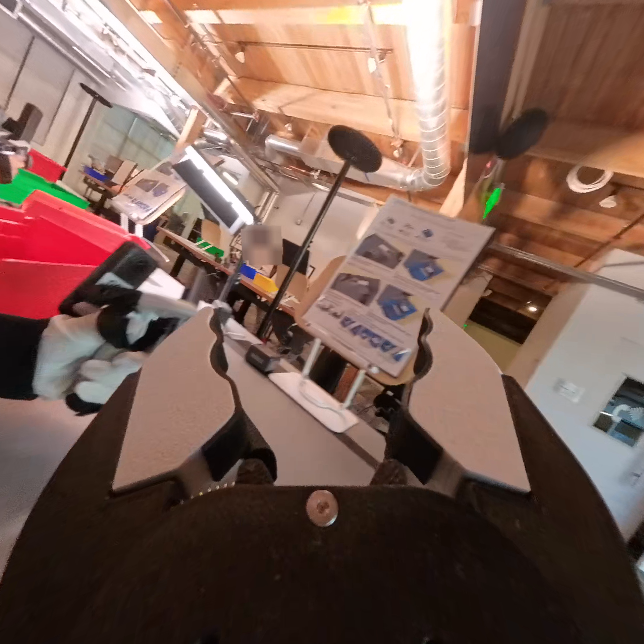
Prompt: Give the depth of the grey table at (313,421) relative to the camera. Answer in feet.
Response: 1.9 ft

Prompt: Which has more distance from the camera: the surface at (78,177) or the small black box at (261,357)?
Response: the surface at (78,177)

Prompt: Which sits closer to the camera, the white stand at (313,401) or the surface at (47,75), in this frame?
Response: the white stand at (313,401)

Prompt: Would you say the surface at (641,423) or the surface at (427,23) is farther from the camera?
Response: the surface at (641,423)

